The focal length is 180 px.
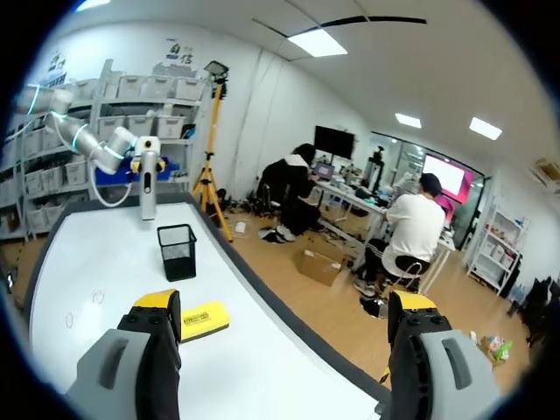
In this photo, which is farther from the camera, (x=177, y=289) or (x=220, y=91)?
(x=220, y=91)

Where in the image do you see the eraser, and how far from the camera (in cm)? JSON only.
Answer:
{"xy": [203, 320], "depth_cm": 24.4}

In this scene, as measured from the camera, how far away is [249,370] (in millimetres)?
202

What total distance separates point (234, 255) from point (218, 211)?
4.807 ft

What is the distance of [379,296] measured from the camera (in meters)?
1.426

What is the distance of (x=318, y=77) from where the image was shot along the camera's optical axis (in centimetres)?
295.7

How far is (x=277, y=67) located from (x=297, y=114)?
985mm

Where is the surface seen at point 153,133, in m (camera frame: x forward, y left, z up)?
(1.370, 1.306, 0.804)

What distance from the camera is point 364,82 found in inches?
101.39

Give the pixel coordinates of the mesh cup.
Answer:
[177, 251]

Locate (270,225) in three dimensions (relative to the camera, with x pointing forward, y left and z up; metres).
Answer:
(2.486, 0.185, -0.151)

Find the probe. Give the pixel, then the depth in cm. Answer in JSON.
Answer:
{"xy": [150, 178], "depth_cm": 37.6}

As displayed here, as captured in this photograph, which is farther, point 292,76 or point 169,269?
point 292,76

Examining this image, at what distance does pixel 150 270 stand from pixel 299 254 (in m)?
1.774

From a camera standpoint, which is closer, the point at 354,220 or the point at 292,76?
the point at 292,76

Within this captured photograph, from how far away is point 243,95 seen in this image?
2295 millimetres

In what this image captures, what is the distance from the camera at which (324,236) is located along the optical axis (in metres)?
2.518

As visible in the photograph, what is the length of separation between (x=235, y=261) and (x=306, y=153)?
1898 millimetres

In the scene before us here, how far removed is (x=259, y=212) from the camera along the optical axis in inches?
107.34

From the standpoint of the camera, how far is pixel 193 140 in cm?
165.5
